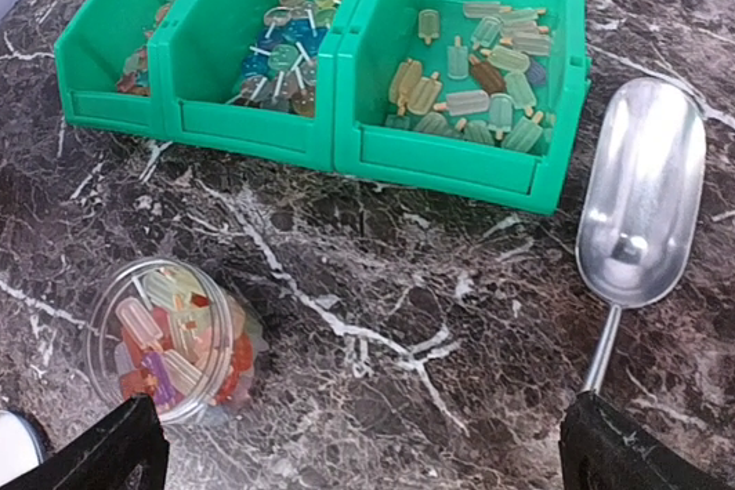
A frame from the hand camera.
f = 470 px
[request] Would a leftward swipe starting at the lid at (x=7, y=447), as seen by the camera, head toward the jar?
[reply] no
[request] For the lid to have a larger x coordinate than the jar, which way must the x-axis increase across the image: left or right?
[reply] left
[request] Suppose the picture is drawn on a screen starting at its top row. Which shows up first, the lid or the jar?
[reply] the jar
